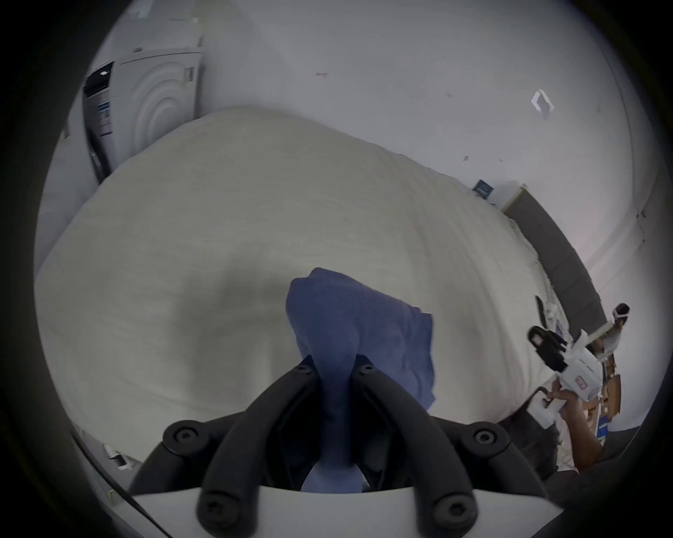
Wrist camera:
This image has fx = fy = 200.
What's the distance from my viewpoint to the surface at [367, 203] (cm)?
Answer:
The estimated depth of the surface at [367, 203] from the camera is 44.5 centimetres.
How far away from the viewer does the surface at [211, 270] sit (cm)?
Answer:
The z-distance from the camera to the surface at [211, 270] is 22.9 centimetres.
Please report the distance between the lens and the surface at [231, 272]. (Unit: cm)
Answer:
The surface at [231, 272] has a depth from the camera of 23.9 centimetres.
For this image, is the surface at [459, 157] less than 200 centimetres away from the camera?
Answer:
Yes.
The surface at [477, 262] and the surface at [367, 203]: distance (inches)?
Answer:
A string stretched from the surface at [477, 262] to the surface at [367, 203] would measure 15.1 inches.
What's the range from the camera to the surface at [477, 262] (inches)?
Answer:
The surface at [477, 262] has a depth from the camera of 19.9 inches.
